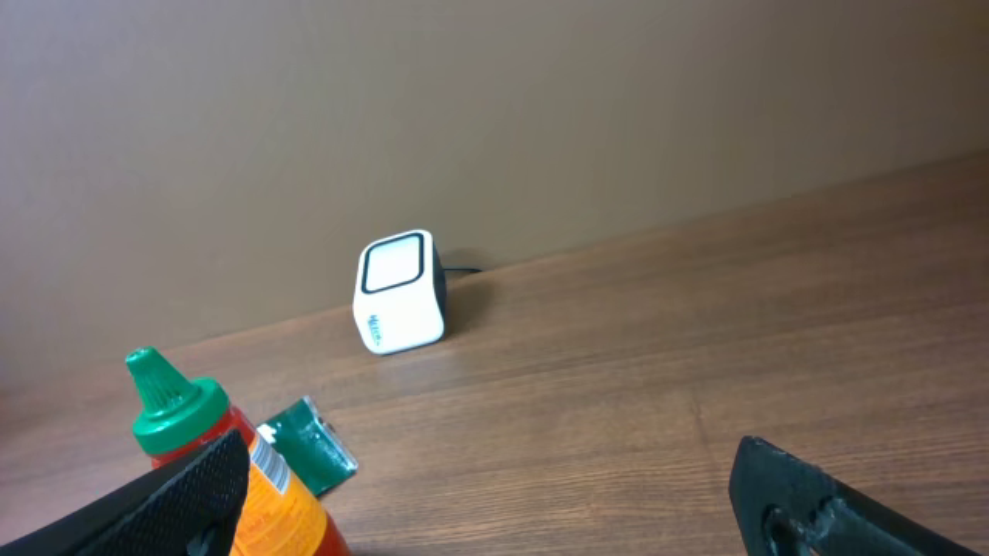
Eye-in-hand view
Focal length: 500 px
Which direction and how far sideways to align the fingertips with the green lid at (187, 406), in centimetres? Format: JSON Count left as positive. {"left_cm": 13.1}
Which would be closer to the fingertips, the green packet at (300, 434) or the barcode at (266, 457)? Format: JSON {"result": "barcode"}
